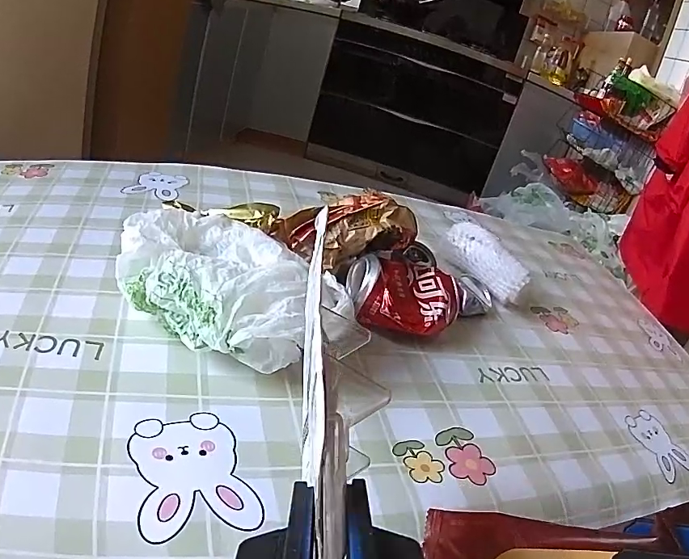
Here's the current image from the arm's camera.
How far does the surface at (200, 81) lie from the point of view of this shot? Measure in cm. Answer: about 168.7 cm
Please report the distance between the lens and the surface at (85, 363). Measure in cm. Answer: about 32.6 cm
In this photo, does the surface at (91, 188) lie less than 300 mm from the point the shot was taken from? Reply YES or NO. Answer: NO
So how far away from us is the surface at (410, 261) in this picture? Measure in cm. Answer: about 50.5 cm
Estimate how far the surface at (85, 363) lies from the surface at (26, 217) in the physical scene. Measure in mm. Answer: about 268 mm
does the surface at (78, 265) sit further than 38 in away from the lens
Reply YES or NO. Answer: NO
